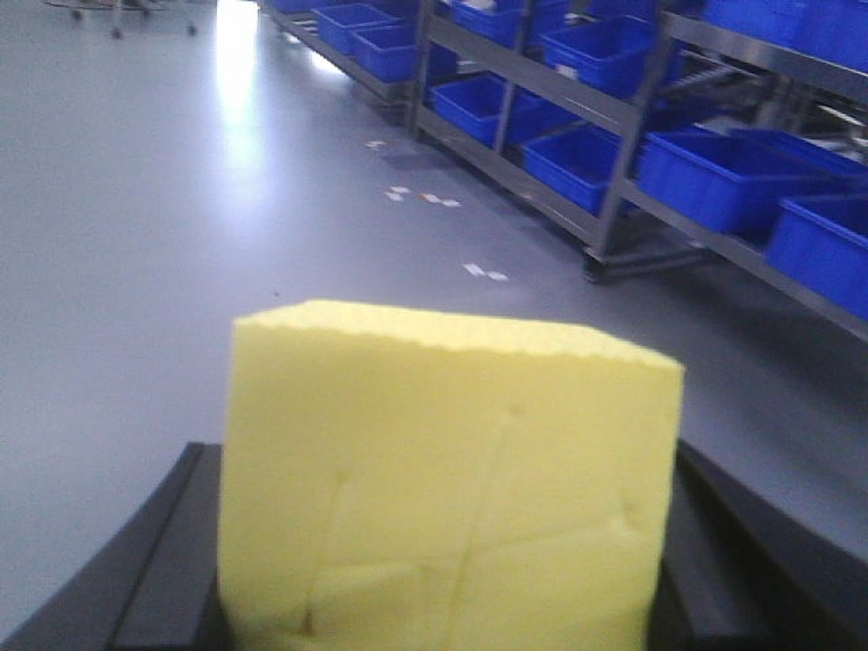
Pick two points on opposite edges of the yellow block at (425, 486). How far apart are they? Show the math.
Actual span: about 5.8 cm
Opposite edges: (223, 470), (669, 506)
Span in pixels = sqrt((669 - 223)^2 + (506 - 470)^2) = 447 px
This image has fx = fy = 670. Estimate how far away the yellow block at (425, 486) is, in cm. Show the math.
Distance = focal length * actual span / span in pixels = 670 * 5.8 / 447 = 8.7 cm
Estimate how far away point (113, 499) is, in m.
1.291
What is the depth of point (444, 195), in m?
2.769
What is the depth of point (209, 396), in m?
1.568
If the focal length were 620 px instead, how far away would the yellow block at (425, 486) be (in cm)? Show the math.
Distance = focal length * actual span / span in pixels = 620 * 5.8 / 447 = 8.0 cm
